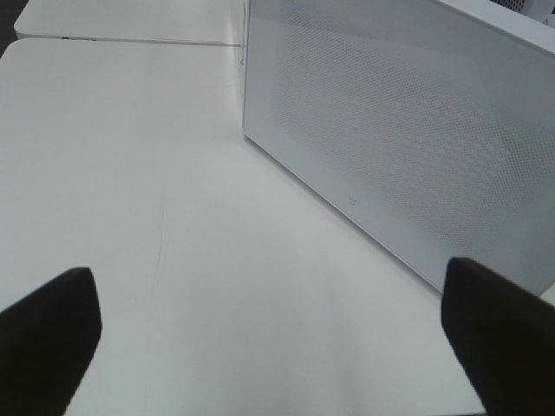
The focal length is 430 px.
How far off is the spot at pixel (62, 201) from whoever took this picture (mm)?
Approximately 460 mm.
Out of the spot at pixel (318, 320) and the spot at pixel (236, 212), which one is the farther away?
The spot at pixel (236, 212).
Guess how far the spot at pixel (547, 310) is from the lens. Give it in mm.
Approximately 89 mm.
